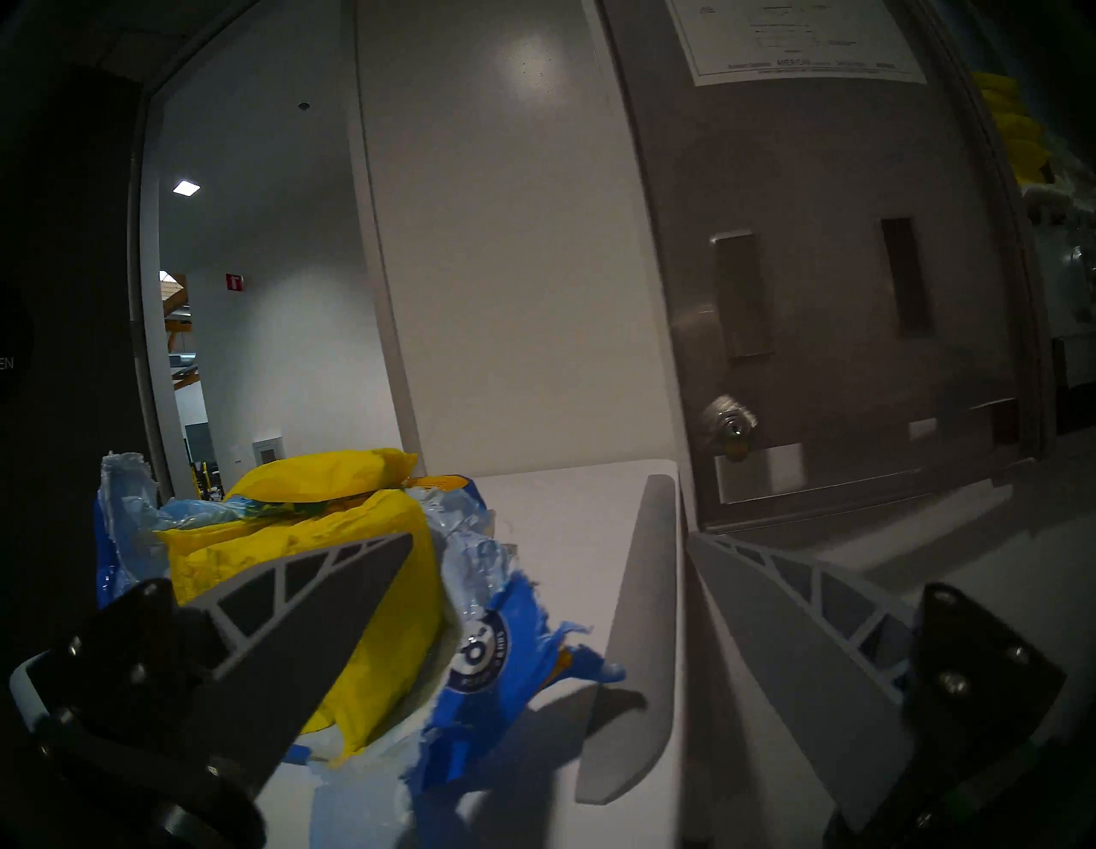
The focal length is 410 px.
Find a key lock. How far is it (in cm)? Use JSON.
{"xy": [728, 420], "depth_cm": 28.0}
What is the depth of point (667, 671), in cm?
17.6
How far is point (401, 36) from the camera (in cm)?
64.6
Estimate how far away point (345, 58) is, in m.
0.676
